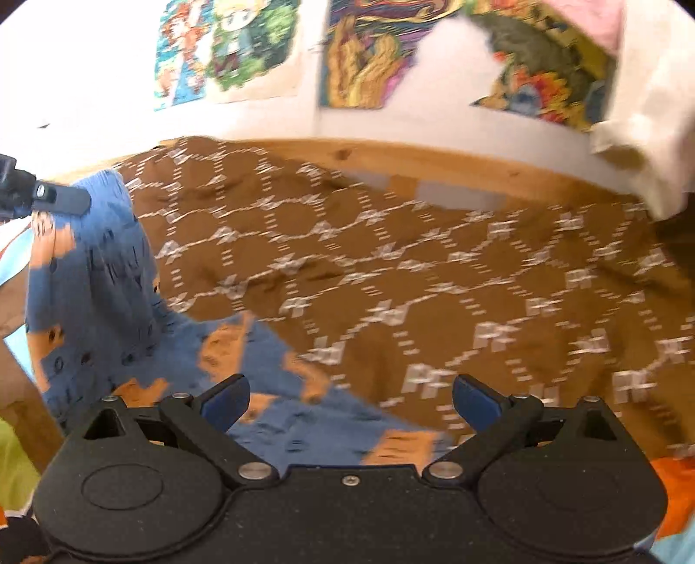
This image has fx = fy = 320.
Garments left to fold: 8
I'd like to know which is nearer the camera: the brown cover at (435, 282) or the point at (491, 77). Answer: the brown cover at (435, 282)
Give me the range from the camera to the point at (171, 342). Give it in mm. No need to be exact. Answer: 297 mm
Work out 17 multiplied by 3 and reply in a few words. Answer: 51
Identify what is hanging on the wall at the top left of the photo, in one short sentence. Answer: It is a colourful picture with cartoon-like figures.
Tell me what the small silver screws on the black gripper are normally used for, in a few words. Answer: fastening parts together
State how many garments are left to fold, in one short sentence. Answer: There are 8 garments left to fold.
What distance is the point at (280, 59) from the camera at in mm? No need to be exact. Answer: 536 mm
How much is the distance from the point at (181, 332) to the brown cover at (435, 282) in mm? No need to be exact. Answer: 273 mm
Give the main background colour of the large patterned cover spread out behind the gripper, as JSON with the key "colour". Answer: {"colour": "brown"}
